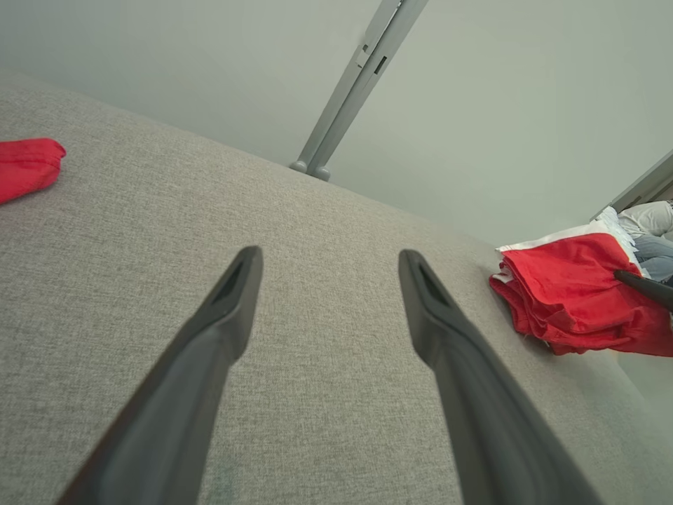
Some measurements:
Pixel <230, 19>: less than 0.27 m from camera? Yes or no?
no
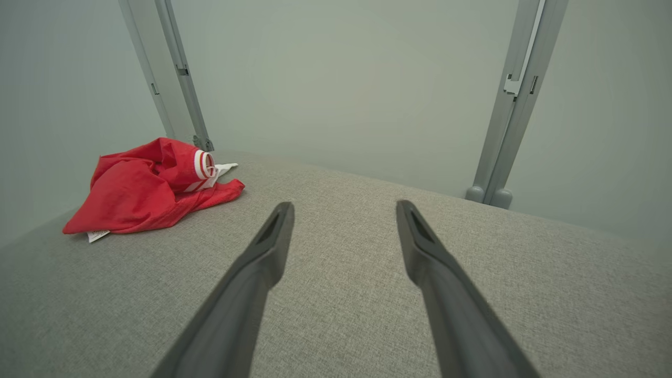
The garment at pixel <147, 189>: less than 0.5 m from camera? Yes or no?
yes
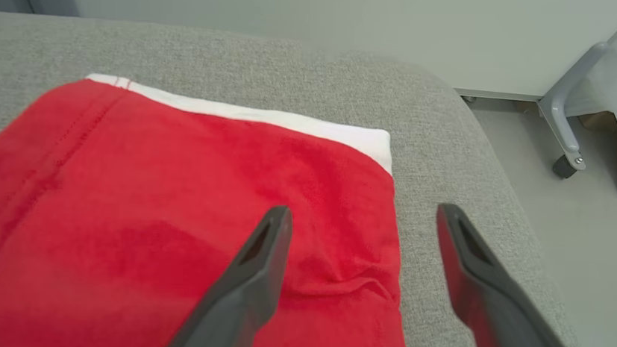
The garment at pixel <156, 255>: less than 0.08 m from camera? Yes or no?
no
